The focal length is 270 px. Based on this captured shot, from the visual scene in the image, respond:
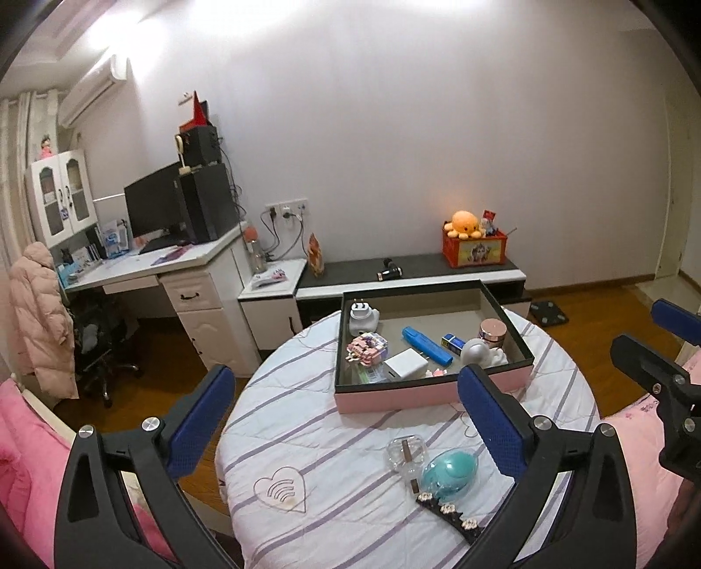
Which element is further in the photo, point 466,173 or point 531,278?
point 531,278

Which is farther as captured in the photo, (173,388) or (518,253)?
(518,253)

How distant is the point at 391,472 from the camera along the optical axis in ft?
0.84

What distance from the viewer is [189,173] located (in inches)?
40.07

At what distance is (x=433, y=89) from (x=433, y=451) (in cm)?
150.1

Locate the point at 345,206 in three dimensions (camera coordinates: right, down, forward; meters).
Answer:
(0.007, -0.438, 1.414)

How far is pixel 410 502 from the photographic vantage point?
216 mm

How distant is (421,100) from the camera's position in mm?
1103

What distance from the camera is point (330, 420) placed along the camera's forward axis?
33.5 centimetres

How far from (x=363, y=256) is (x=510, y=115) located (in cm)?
123.4

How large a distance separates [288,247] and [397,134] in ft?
2.88

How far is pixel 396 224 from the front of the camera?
4.747ft

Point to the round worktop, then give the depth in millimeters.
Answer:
(306, 437), 311 millimeters

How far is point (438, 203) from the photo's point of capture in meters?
1.37

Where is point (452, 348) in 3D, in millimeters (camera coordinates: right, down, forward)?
(176, 98, 406)

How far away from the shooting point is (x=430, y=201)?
1.37 m

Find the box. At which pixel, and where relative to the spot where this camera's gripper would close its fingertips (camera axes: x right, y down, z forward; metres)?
(433, 394), offset (0.117, 0.104, 0.189)

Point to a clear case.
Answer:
(407,452)

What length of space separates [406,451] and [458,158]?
1.43 metres

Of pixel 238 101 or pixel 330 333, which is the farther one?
pixel 238 101
